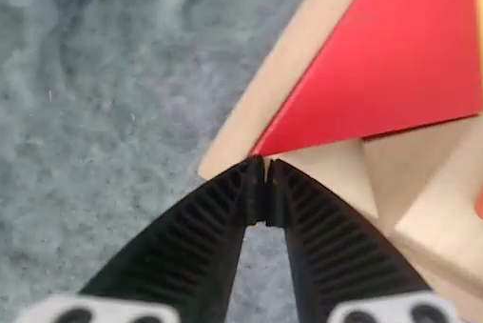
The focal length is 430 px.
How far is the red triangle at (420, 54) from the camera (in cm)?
12.2
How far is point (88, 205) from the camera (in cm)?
14.0
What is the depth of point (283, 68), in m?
0.12
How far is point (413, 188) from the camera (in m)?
0.13
